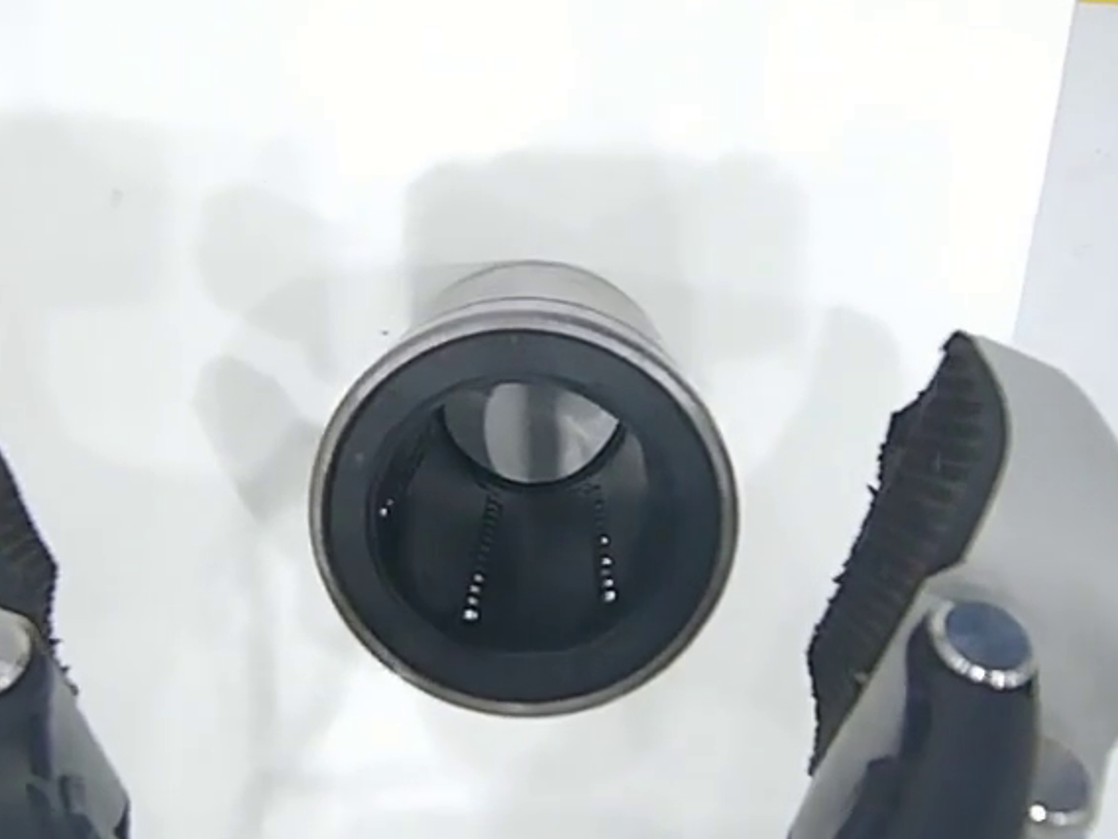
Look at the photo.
**Question:** Does the hollow metal cylinder seen at [559, 427] measure less than 10 centimetres from side to side? Format: JSON
**Answer:** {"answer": true}

**Question:** Give the depth of the hollow metal cylinder seen at [559, 427] relative to the camera. In centimetres, please. Format: JSON
**Answer:** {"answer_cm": 17.3}

